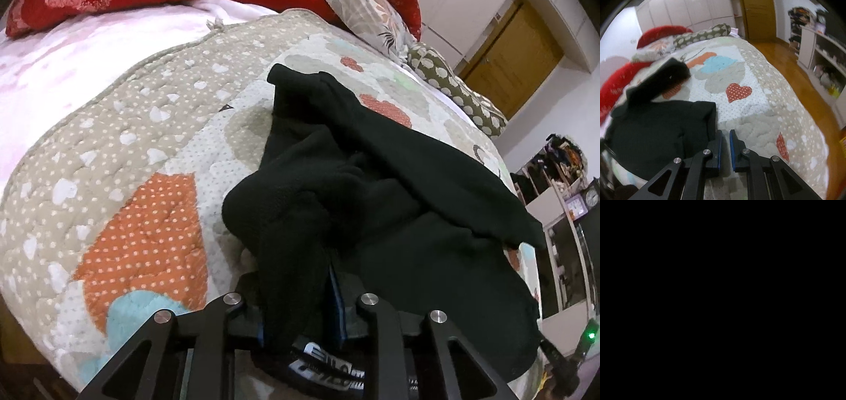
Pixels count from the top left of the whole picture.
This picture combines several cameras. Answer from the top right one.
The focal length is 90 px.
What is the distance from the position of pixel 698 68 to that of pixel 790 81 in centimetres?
118.1

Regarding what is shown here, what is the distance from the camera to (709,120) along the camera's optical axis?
13.2cm

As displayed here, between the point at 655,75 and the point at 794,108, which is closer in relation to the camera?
the point at 794,108

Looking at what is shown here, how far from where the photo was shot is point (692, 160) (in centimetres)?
6.6

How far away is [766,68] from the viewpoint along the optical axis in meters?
0.207

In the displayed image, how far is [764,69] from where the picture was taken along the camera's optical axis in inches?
8.00

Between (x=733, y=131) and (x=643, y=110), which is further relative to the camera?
(x=643, y=110)

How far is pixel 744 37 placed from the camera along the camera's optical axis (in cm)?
201.2

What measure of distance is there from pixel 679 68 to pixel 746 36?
2728mm

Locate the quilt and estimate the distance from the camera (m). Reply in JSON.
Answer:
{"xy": [753, 111], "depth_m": 0.136}

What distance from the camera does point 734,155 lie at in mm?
76

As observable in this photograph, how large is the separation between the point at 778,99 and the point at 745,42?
0.404 meters

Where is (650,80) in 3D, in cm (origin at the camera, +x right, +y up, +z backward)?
(-16.7, 6.6, -16.3)

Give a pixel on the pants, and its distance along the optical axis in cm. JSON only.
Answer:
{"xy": [658, 126], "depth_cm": 14.5}

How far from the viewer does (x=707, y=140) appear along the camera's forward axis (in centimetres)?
11.3

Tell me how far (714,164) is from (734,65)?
0.217m

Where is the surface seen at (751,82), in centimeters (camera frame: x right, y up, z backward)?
(5.3, 5.2, -17.3)

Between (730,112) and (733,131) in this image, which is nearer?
(733,131)

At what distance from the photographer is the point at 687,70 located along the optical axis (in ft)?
0.696
